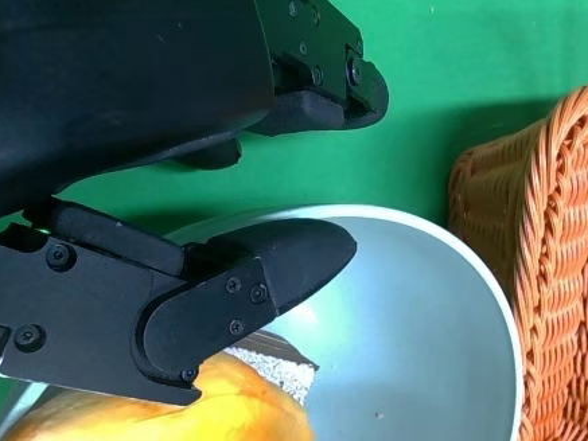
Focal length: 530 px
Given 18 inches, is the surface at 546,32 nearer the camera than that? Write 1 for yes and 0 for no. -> 1
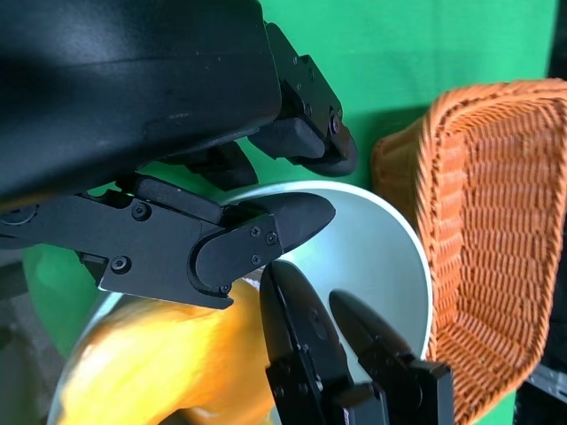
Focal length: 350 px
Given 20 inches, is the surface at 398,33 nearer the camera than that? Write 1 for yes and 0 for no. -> 1
